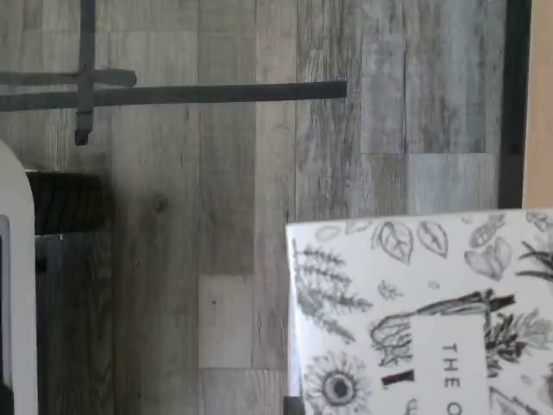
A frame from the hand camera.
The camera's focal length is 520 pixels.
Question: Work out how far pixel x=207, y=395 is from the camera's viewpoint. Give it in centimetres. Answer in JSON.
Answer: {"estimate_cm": 60.2}

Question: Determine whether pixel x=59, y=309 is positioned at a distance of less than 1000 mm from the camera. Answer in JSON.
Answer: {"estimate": true}

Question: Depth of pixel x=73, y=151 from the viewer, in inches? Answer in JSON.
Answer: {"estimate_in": 23.8}

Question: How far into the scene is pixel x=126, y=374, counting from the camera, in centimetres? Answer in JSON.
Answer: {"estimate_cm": 60.8}

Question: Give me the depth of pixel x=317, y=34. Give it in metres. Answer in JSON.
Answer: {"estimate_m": 0.578}

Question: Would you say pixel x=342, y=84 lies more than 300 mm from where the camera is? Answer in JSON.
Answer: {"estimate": true}

